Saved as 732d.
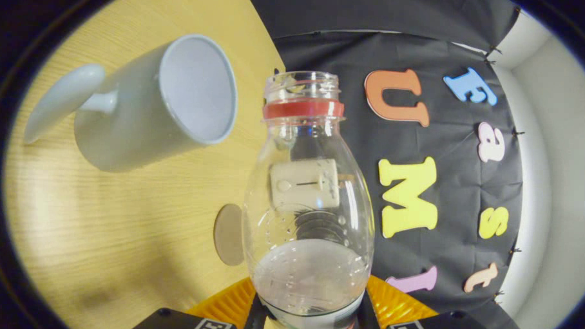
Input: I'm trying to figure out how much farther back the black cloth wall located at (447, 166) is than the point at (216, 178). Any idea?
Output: 43.1 cm.
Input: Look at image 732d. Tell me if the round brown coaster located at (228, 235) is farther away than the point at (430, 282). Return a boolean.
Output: False
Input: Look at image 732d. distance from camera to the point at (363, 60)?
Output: 87.2 cm.
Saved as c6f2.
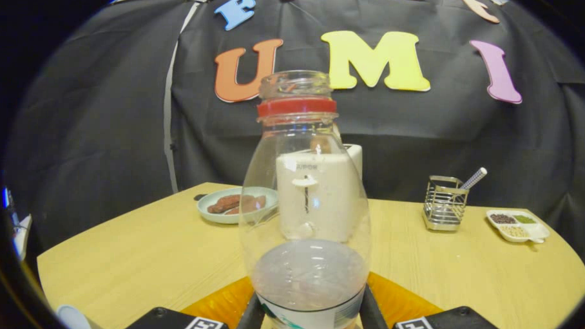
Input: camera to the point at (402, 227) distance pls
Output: 33.5 cm.
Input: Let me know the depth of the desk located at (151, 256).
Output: 28.7 cm.
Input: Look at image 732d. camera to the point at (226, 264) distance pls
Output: 30.5 cm.
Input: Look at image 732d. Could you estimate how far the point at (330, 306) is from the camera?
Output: 7.4 cm.
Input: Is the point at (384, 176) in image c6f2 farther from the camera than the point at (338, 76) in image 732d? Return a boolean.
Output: False
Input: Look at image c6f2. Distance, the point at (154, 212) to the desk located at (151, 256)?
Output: 26.9 cm.
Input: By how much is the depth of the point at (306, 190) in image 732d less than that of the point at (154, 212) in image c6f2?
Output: 43.2 cm.
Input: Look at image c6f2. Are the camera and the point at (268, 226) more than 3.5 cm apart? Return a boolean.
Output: True
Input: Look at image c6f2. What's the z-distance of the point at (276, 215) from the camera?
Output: 8.4 cm.
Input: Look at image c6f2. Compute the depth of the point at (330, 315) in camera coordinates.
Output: 7.9 cm.
